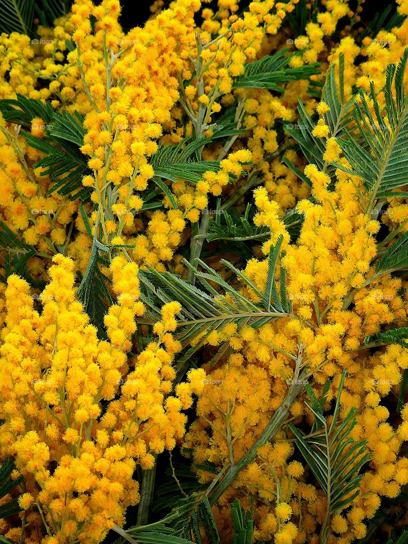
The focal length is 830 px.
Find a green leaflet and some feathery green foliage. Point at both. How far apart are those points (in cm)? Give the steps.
Green leaflet: at (333, 455), depth ≈ 42.9 cm
Feathery green foliage: at (212, 301), depth ≈ 44.4 cm
Offset across the image ≈ 10.1 cm
Depth offset = 44.4 − 42.9 = 1.5 cm
Total distance = √(offset across the image² + depth offset²) = √(10.1² + 1.5²) = 10.2 cm
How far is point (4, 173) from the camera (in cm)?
49.8
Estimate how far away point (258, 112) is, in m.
0.530
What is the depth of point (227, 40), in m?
0.511
